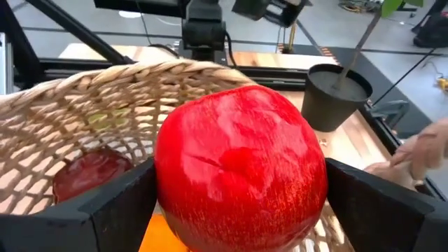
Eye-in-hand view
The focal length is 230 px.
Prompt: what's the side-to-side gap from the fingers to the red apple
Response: Left 0.4 centimetres

